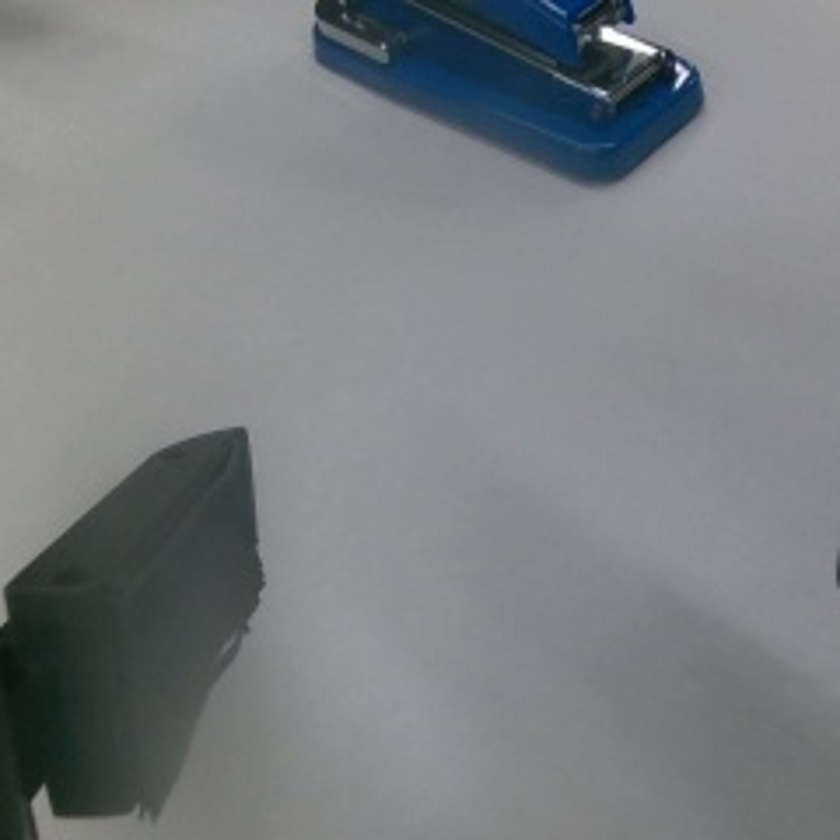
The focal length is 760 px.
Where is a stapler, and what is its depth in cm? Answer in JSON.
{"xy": [526, 71], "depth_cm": 21.0}
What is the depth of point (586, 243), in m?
0.195
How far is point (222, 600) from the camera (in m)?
0.085
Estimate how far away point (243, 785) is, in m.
0.135
